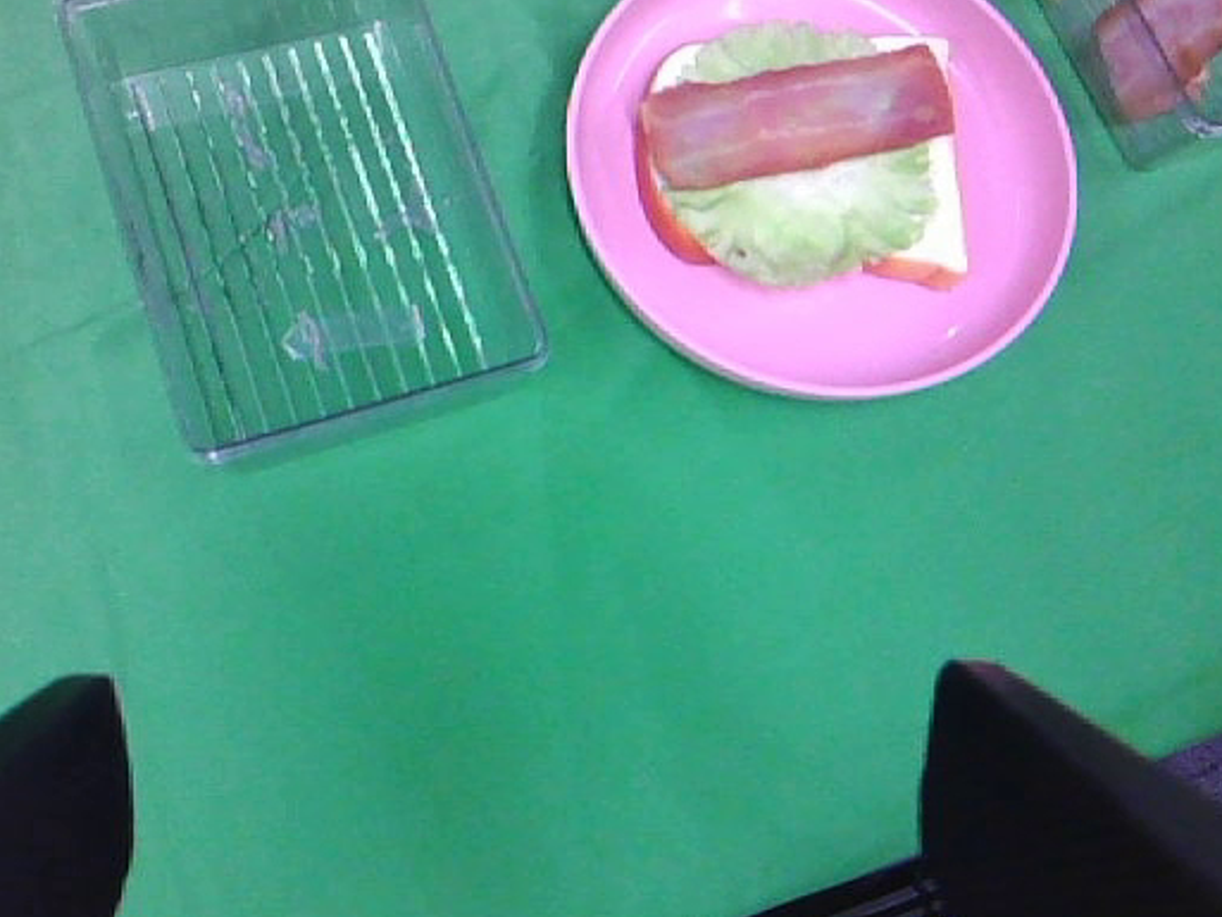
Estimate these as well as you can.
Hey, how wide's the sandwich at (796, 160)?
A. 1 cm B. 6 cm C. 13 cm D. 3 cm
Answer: C
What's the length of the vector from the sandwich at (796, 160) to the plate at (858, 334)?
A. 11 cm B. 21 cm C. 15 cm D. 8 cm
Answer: D
